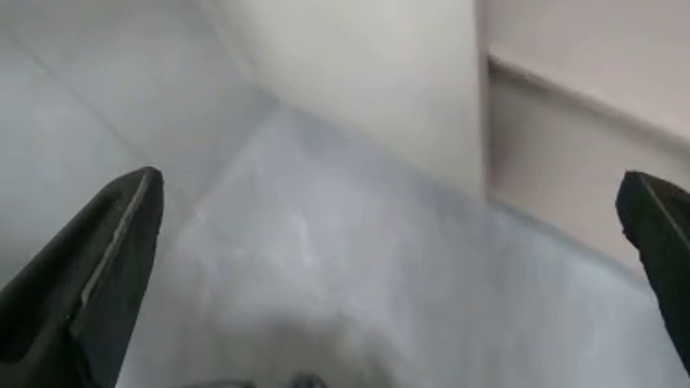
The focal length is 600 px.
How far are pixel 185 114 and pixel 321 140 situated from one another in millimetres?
217

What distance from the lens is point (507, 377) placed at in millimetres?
762

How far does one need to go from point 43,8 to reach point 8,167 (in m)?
0.199

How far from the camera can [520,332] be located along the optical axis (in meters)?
0.780

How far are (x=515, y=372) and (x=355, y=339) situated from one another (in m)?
0.219

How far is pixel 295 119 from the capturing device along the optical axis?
1.011m

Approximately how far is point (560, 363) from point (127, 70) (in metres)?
0.680

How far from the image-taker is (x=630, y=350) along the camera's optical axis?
2.408ft

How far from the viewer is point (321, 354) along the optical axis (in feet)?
2.768

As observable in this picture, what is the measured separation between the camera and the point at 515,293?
80.0 cm

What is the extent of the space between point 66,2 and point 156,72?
0.163 meters

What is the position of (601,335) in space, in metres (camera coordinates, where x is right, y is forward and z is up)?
(0.327, 0.749, -0.181)

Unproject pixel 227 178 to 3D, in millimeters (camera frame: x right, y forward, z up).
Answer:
(-197, 1011, 26)

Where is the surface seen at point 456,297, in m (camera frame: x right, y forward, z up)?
(0.156, 0.821, -0.143)

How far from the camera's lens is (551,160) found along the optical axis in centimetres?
83.2

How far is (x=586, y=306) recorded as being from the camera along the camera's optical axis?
30.26 inches

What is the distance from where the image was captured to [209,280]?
956 mm

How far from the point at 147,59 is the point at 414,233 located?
0.446 metres
